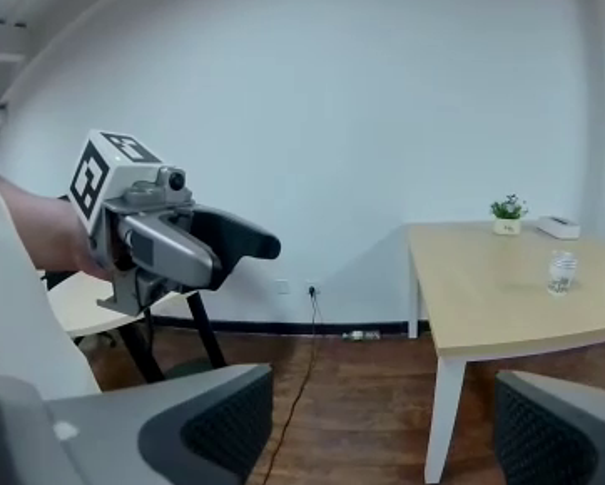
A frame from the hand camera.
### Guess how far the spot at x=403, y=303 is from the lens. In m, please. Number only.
1.43

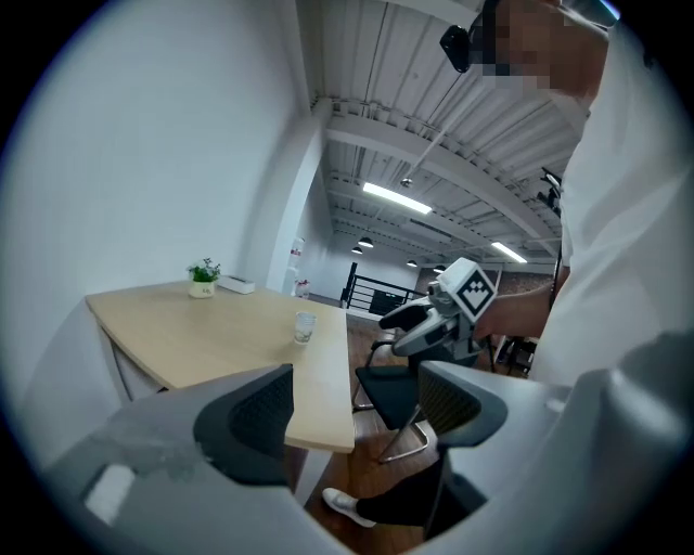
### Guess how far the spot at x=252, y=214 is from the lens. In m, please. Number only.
1.25

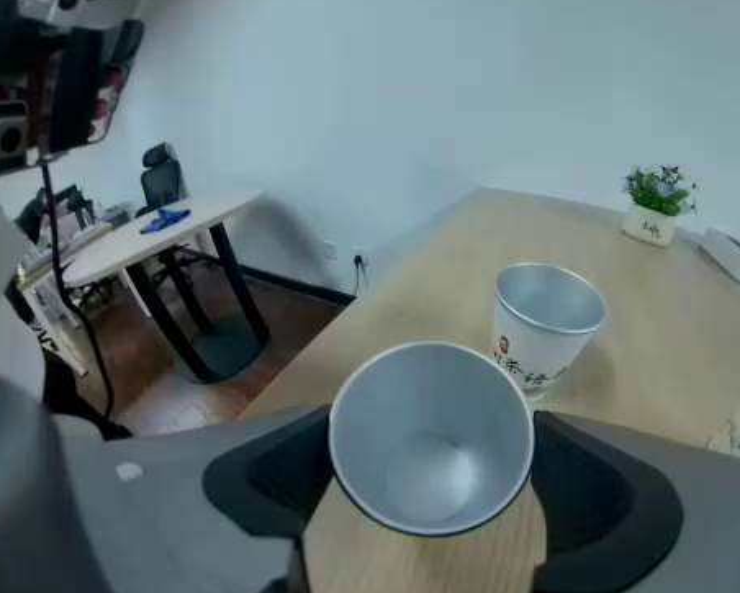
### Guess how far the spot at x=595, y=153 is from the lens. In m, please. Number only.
0.48

